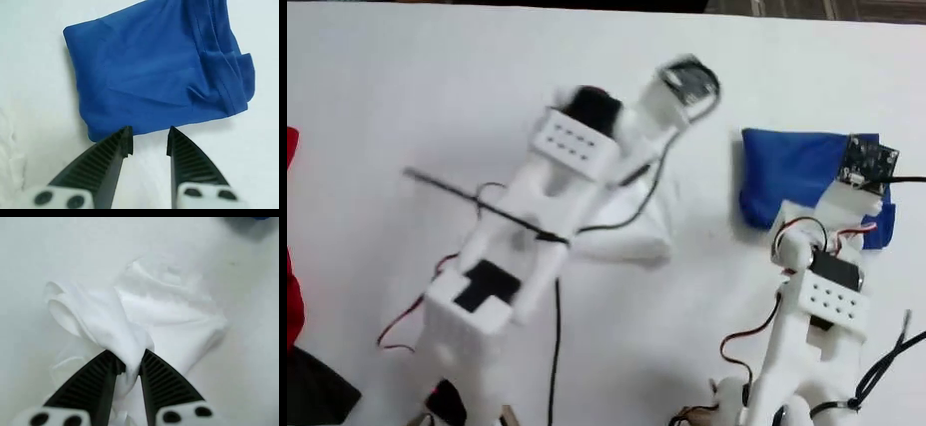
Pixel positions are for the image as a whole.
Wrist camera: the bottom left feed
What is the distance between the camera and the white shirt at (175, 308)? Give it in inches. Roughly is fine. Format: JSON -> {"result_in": 8}
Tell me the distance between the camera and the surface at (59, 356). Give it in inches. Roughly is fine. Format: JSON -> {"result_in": 9}
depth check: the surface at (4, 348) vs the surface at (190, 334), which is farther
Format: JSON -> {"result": "surface at (4, 348)"}
